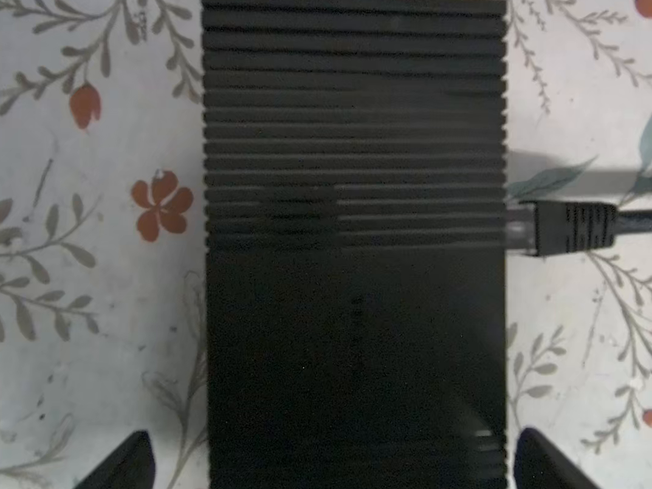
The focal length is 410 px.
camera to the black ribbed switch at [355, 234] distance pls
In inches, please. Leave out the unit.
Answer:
3.6
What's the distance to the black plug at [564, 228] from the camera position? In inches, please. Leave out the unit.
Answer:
3.9
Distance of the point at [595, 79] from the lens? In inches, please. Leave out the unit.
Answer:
4.6
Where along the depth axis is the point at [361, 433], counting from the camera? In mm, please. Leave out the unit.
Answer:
92
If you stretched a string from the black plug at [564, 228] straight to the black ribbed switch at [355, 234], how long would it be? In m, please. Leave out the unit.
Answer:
0.053
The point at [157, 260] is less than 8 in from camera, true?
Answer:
Yes.
